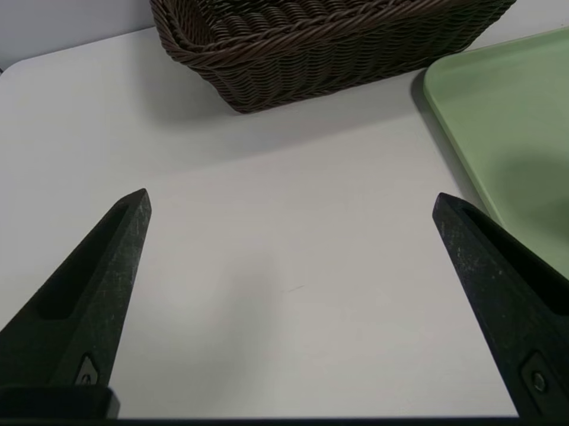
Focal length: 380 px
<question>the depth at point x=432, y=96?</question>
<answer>33.0 cm.</answer>
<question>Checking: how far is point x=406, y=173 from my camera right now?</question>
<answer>31.1 cm.</answer>
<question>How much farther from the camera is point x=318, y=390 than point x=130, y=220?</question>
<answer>13.8 cm.</answer>
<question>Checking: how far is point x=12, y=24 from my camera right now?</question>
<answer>39.5 cm.</answer>
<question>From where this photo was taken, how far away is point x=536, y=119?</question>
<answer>32.1 cm.</answer>
